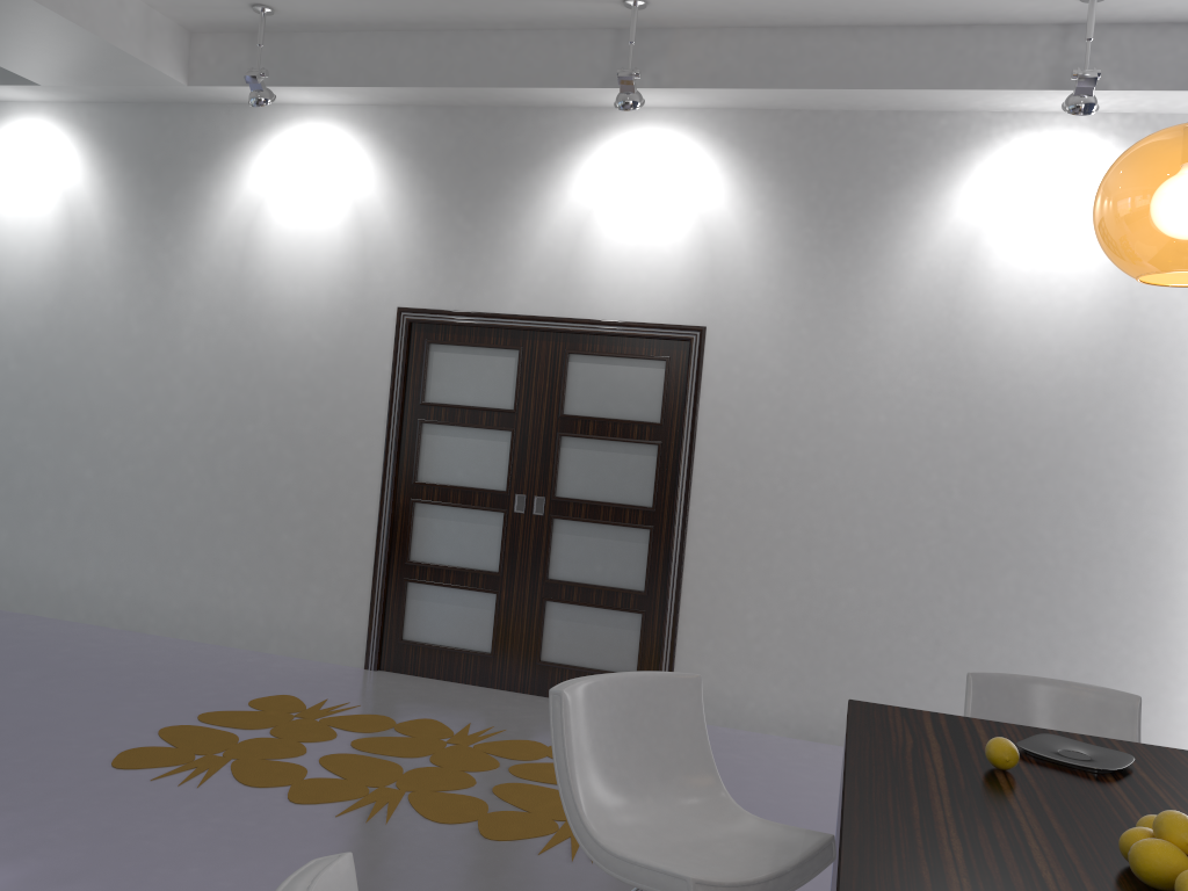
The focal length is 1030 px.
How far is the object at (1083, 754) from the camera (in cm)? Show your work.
Edges: (1023, 739), (1127, 767)
Physical size ≈ 25.5 cm
Size in pixels = √((1127 - 1023)² + (767 - 739)²) = 108 px
Depth = focal length × physical size / size in pixels = 1030 × 25.5 / 108 = 243.2 cm
